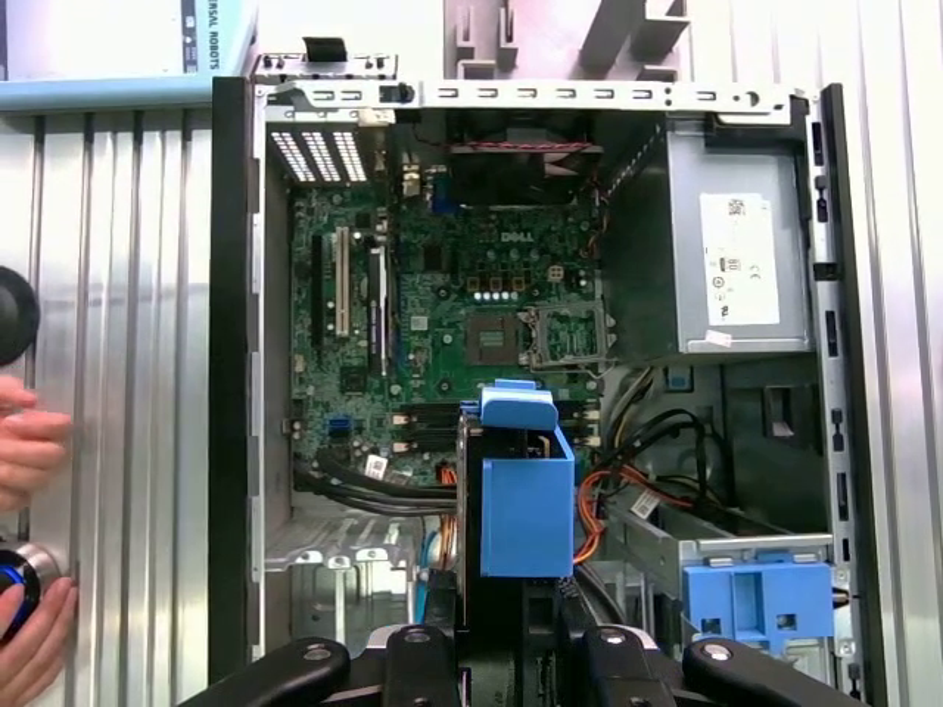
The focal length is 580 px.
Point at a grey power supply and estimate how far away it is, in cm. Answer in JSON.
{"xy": [735, 251], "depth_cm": 33.9}
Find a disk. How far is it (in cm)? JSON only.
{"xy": [523, 494], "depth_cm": 12.7}
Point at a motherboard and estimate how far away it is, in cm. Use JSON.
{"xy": [486, 293], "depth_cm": 46.3}
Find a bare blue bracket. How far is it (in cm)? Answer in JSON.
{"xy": [761, 606], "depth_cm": 31.4}
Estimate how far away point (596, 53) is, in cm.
48.8
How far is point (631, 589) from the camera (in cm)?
39.2
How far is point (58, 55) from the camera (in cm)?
45.8
